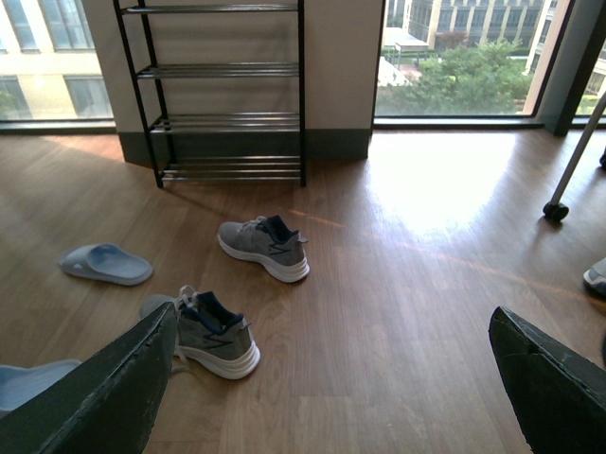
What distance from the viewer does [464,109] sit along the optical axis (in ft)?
5.82

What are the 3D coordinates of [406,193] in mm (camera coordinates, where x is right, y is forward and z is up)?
(345, 1258, 128)

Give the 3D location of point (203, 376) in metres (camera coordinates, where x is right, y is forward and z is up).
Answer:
(-0.177, 0.665, -0.258)

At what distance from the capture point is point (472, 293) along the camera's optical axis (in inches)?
32.64

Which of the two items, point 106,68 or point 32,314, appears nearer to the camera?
point 32,314

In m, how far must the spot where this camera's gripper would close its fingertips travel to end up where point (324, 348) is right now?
0.64

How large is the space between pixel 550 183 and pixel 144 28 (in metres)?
1.44

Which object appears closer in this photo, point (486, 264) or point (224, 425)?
point (224, 425)

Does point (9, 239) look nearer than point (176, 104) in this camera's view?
Yes

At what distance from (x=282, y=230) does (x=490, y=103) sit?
55.71 inches

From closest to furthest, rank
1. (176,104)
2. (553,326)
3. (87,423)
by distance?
1. (87,423)
2. (553,326)
3. (176,104)

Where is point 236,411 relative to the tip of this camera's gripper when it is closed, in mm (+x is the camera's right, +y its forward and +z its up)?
(-117, 511, -272)

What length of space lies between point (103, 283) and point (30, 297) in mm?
150

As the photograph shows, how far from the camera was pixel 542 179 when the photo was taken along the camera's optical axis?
1.34 m

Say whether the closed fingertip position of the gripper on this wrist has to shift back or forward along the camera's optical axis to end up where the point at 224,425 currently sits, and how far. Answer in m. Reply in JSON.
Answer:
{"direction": "forward", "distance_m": 0.492}

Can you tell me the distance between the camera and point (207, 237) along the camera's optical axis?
102.7 centimetres

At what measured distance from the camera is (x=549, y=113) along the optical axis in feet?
5.58

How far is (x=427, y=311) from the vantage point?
0.79 m

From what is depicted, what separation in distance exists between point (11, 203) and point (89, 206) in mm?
258

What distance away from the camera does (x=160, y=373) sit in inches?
3.47

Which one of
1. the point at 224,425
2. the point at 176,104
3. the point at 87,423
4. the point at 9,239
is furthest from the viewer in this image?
the point at 176,104

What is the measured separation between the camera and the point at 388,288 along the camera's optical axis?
0.85m

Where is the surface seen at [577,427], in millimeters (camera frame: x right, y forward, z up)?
(52, 71, -37)

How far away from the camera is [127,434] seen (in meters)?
0.08

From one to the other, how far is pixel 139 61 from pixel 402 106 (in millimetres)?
1144

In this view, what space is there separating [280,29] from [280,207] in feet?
1.82

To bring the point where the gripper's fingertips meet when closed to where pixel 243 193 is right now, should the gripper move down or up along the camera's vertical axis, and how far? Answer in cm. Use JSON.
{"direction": "up", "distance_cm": 15.0}
